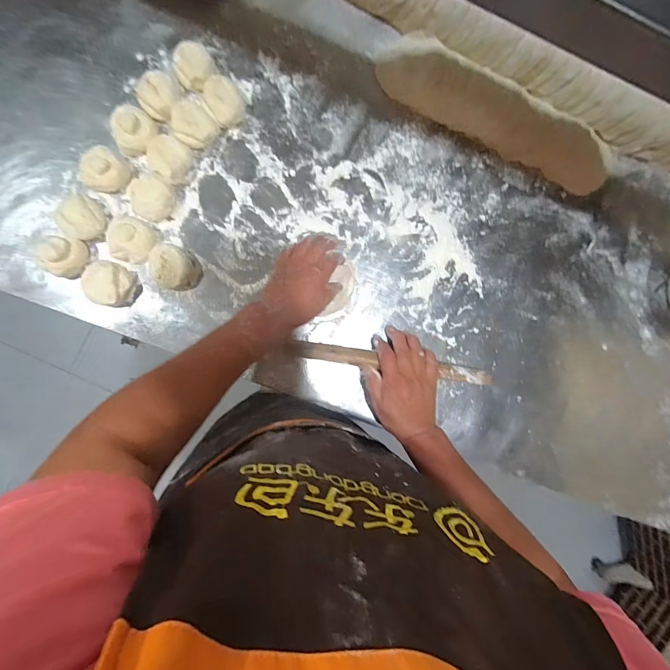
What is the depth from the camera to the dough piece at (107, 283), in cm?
47.0
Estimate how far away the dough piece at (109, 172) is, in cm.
45.1
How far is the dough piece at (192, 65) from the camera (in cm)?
47.1
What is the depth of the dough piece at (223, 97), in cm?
47.6
